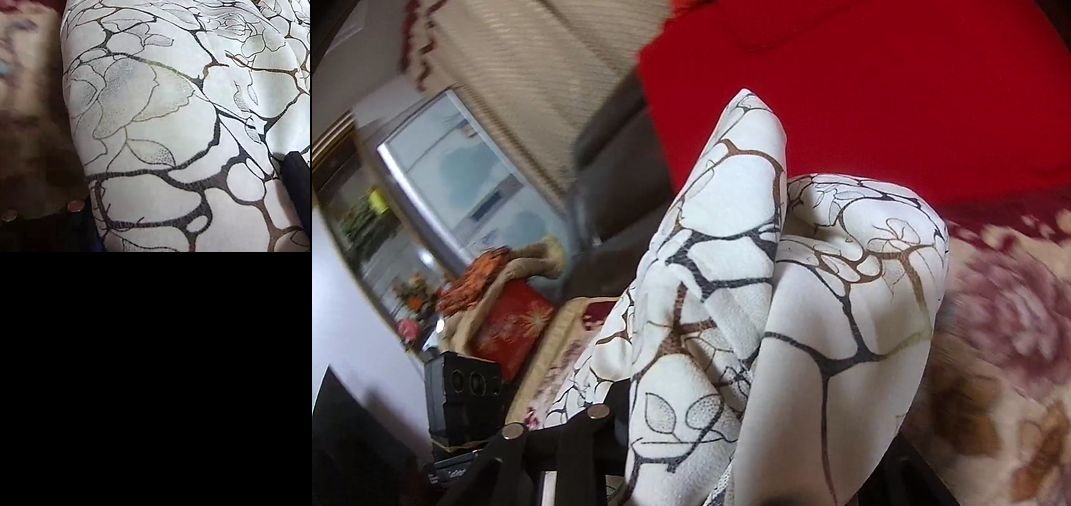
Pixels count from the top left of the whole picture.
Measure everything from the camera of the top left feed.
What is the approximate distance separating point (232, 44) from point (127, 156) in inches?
3.34

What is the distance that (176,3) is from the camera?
13.5 cm

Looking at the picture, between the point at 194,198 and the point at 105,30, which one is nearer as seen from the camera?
the point at 194,198

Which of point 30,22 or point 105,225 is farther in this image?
point 30,22

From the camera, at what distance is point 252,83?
113 mm

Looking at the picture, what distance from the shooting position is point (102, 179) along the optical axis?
8.2cm

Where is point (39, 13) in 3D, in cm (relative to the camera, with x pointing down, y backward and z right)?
(-13.5, -26.7, -15.7)

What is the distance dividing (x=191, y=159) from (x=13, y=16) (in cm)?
29.1

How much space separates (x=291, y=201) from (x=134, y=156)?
0.204 ft

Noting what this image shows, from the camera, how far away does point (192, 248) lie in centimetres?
6.9

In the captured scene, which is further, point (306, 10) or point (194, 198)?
point (306, 10)

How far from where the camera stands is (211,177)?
78mm

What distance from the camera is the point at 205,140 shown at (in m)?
0.085

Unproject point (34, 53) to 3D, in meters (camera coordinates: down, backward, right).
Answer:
(-0.071, -0.232, -0.134)

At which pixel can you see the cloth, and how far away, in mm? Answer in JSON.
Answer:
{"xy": [195, 105], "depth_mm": 93}

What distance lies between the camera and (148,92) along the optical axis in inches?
3.68

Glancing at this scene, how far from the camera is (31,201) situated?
6.44 inches
